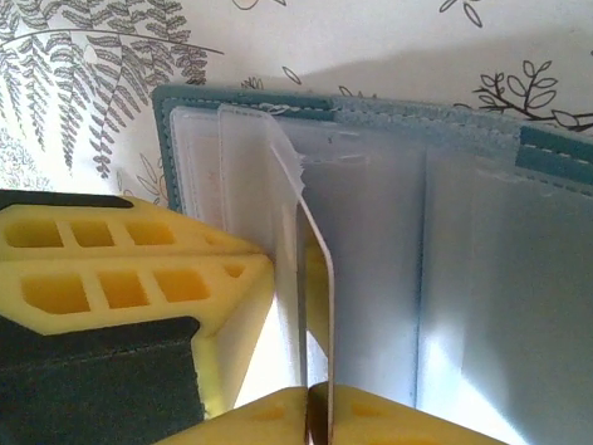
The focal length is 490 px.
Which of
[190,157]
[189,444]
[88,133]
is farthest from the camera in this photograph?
[88,133]

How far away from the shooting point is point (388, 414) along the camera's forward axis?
0.250ft

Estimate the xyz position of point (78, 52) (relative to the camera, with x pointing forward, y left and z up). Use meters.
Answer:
(0.157, 0.069, 0.054)

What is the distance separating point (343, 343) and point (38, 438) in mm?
62

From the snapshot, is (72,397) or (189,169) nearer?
(72,397)

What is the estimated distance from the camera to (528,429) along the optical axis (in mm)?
97

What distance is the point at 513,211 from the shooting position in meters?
0.08

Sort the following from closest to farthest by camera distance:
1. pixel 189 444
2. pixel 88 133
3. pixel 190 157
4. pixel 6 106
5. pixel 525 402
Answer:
pixel 189 444, pixel 525 402, pixel 190 157, pixel 88 133, pixel 6 106

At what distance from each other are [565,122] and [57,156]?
0.577 feet

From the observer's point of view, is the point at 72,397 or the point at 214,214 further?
the point at 214,214

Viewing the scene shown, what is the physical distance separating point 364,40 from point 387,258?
4.4cm

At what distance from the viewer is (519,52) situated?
0.08 m

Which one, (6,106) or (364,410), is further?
(6,106)

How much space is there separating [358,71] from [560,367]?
69 millimetres

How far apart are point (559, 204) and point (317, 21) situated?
60mm

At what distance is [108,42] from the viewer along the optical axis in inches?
5.73

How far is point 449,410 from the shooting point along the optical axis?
0.357 ft

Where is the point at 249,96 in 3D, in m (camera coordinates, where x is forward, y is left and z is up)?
(0.117, 0.011, 0.030)

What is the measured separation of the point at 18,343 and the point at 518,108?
0.09 metres

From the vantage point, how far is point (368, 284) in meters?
0.11

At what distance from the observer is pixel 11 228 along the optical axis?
0.10 meters

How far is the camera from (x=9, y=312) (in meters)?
0.08

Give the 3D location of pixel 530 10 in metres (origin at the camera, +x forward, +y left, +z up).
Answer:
(0.078, -0.038, 0.034)
